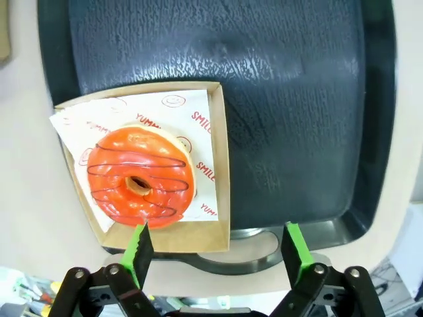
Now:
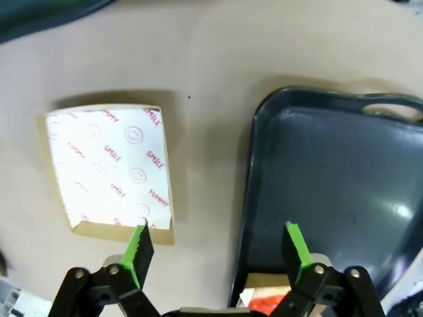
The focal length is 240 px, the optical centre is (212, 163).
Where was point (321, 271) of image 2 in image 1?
on the gripper
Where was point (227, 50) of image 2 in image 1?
out of view
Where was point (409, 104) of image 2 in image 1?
out of view
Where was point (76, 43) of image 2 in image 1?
out of view
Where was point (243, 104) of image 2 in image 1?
out of view
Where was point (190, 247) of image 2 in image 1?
[29, 88]
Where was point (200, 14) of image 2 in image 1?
out of view
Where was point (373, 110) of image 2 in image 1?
out of view
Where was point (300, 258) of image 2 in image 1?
on the gripper
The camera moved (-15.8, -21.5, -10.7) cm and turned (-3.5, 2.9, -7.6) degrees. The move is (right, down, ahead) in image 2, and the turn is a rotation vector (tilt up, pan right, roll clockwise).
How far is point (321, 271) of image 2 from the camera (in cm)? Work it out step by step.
In image 1: it moves with the camera, so can't triangulate
Estimated depth ≈ 8.4 cm
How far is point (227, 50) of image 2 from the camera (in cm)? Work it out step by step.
In image 1: out of view, so can't triangulate
Estimated depth ≈ 17.9 cm
